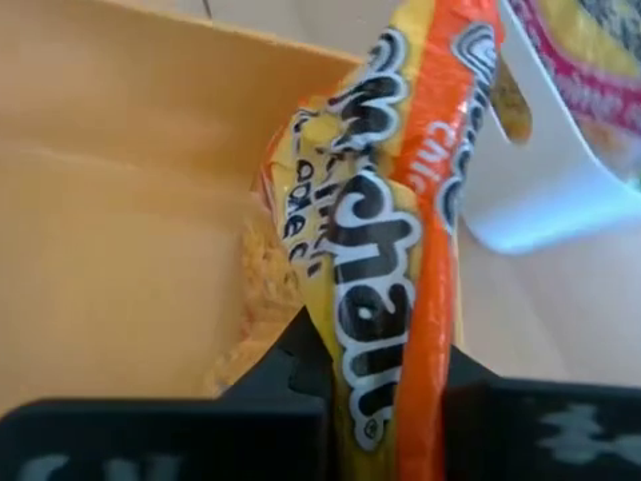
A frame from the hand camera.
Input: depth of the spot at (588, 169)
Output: Around 0.165 m.
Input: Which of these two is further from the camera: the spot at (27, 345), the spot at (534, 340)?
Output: The spot at (534, 340) is the farther one.
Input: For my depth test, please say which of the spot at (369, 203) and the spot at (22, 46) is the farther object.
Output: The spot at (22, 46), by depth.
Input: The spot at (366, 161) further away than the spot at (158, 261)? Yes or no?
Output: no
